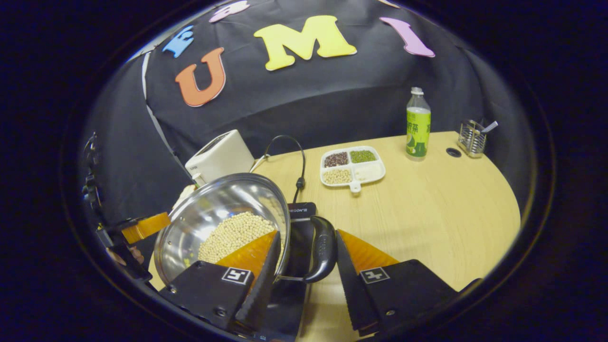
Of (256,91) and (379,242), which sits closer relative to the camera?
(379,242)

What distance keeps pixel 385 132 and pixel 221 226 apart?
2.290 feet

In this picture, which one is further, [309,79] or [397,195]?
[309,79]

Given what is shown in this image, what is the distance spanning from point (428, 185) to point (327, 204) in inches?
9.63

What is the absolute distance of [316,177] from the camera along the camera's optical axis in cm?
40.5

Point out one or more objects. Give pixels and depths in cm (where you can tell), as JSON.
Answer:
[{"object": "green bottle", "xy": [418, 124], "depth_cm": 27.5}, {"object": "wooden table", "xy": [437, 213]}, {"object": "black induction cooktop", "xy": [299, 237], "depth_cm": 20.7}, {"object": "black power cable", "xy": [300, 183]}, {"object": "white toaster", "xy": [218, 155], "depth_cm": 38.5}, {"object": "wire holder", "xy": [472, 137]}]

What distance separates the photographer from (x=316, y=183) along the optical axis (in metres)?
0.386

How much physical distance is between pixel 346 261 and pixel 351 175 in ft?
0.959

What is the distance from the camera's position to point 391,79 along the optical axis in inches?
17.12

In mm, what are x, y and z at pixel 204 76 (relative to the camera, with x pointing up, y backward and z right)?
(533, -457, -481)

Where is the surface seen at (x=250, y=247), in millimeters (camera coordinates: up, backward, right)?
(-67, -107, -44)

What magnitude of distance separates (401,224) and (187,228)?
0.403 m

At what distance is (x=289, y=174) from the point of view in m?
0.456

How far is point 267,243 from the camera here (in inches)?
4.58

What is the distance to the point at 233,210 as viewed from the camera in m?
0.249

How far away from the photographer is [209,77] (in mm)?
463

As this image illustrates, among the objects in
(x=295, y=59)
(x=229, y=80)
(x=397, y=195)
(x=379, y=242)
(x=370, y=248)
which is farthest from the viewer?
(x=229, y=80)

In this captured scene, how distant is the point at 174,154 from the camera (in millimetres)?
710
